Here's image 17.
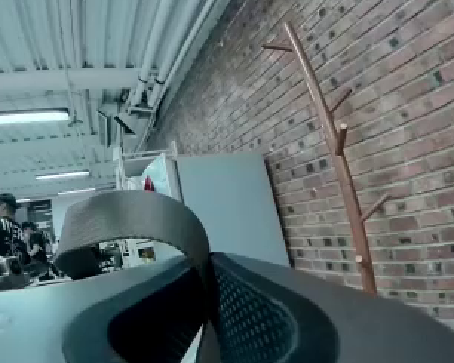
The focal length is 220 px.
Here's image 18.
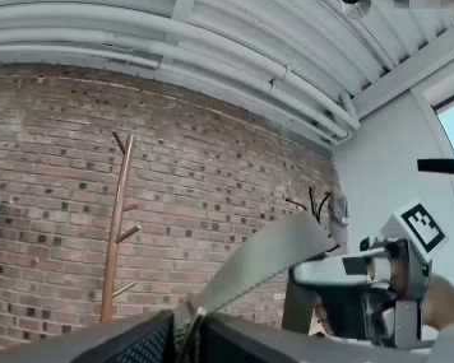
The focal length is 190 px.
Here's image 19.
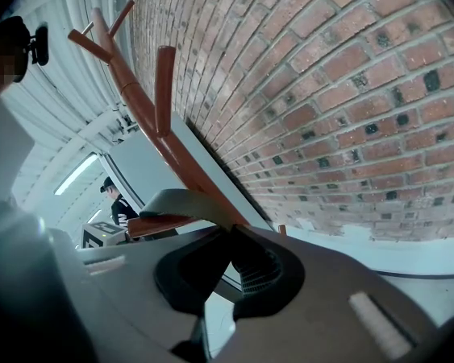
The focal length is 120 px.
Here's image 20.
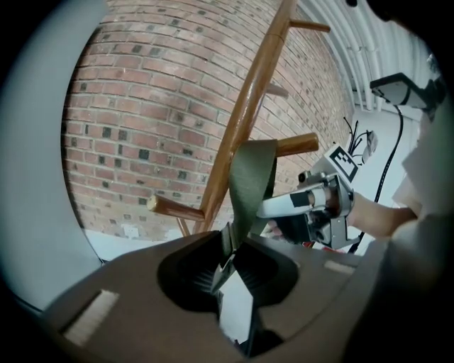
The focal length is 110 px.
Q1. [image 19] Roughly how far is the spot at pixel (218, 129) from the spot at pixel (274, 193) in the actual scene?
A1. Straight line: 0.49m.

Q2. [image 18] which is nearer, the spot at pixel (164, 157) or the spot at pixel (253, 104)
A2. The spot at pixel (164, 157) is nearer.

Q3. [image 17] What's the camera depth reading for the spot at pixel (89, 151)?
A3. Somewhere near 3.85m.

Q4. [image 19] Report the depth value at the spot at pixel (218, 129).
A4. Maybe 0.62m.

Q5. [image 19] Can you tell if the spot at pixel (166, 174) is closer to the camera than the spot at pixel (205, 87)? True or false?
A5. false

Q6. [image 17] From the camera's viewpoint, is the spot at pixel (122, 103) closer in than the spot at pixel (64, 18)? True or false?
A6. false

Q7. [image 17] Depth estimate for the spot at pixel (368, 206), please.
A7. Roughly 0.79m.

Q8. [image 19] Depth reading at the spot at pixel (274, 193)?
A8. The camera is 0.67m from the spot at pixel (274, 193).

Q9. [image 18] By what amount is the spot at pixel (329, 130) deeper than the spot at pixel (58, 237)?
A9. Roughly 1.37m.

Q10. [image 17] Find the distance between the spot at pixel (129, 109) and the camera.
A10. About 2.45m from the camera.

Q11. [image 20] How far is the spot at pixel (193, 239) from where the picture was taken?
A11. 0.08m, roughly.

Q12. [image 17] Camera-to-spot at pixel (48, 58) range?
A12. 1.62m or so.

